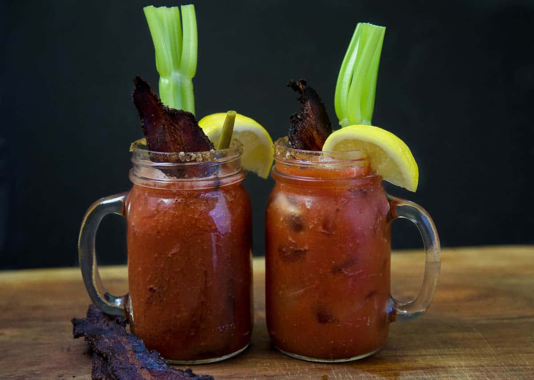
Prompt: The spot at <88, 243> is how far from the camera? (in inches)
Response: about 27.3 inches

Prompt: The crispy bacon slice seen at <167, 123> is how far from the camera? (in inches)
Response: about 25.1 inches

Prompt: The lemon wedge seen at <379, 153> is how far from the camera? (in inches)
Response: about 25.2 inches

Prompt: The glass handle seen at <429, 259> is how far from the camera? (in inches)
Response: about 26.5 inches

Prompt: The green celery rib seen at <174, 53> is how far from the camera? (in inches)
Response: about 26.3 inches

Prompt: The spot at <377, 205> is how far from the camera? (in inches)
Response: about 25.8 inches

